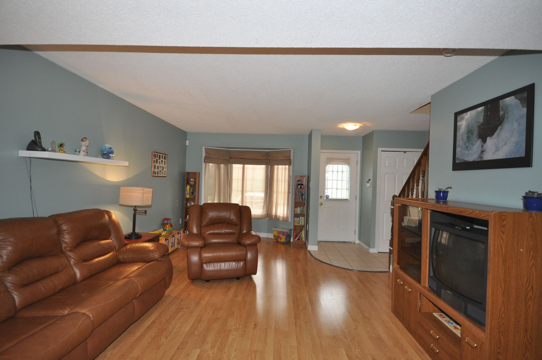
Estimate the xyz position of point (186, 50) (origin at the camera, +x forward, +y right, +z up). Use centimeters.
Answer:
(223, -70, 107)

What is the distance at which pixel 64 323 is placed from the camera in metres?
1.66

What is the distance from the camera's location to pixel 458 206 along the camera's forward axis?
6.37ft

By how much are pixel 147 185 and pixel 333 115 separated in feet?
10.7

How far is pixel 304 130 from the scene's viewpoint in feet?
18.0

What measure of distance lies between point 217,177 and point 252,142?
1158mm

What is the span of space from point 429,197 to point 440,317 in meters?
1.34

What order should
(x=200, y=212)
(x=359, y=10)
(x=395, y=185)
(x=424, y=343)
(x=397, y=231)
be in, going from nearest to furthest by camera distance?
(x=359, y=10), (x=424, y=343), (x=397, y=231), (x=200, y=212), (x=395, y=185)

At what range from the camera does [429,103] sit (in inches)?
136

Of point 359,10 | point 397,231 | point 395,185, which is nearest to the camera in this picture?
point 359,10

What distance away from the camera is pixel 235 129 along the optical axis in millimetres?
5664

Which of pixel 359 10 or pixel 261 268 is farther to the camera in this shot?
pixel 261 268

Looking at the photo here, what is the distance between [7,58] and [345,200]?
573 cm

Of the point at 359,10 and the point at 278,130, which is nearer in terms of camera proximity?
the point at 359,10

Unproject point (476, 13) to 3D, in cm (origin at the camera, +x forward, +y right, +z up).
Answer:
(136, 104, 84)

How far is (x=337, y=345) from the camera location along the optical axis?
7.57 feet

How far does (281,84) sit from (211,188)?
3791mm

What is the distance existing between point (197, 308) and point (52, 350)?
4.92 ft

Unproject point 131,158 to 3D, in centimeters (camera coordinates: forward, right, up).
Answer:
(401, -209, 33)

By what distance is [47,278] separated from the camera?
2.09 metres

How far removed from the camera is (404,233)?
277 cm

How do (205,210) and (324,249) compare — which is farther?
(324,249)

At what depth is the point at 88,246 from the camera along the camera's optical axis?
2566mm
